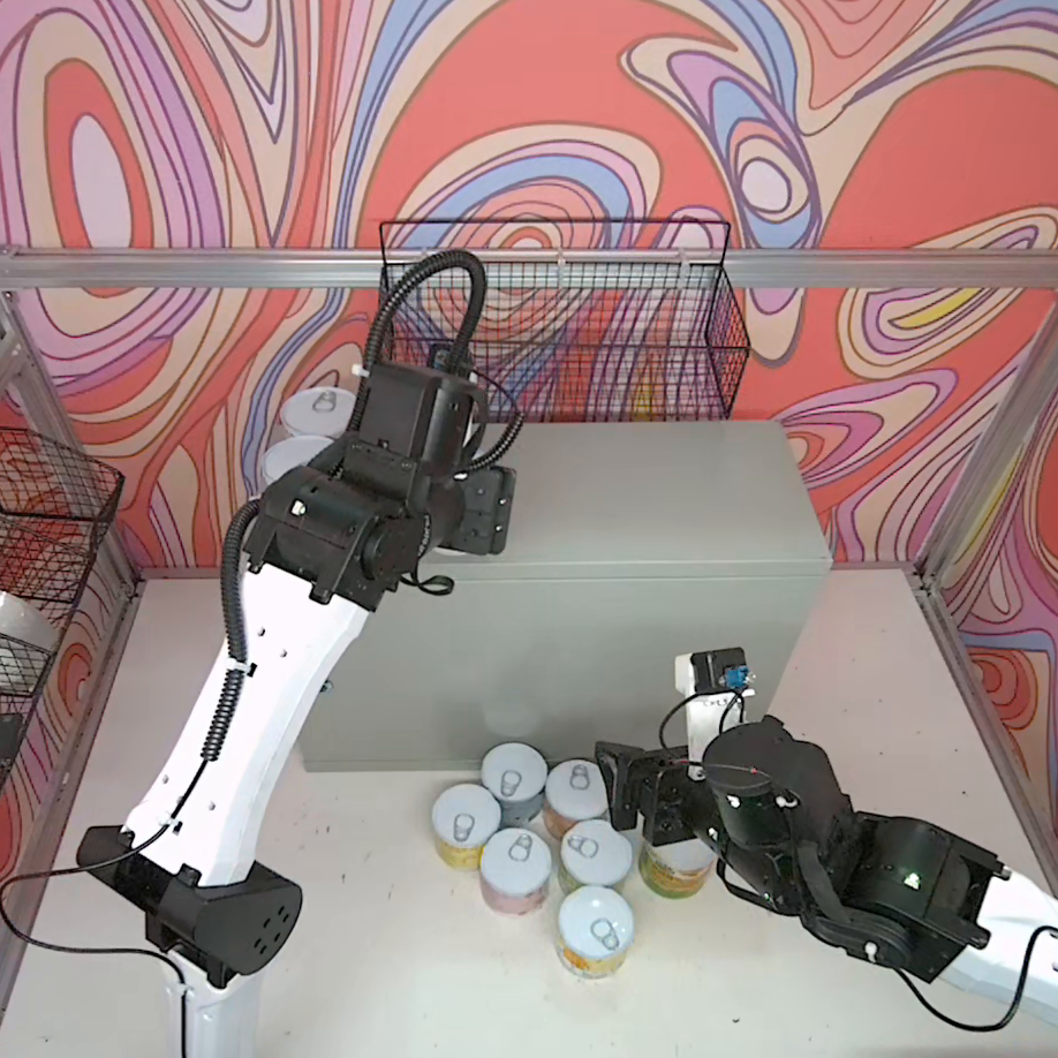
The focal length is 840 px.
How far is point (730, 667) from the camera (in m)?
0.59
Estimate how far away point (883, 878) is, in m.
0.49
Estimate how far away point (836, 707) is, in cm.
108.6
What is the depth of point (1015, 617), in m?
1.10
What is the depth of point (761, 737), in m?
0.52
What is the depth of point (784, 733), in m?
0.51
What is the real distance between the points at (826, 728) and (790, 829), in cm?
62.0
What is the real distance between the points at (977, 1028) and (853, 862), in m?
0.13
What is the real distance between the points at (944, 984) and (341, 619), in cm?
40.9
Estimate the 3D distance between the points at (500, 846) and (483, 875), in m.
0.04
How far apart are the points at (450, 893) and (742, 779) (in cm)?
50.7
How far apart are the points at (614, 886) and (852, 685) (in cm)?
48.1
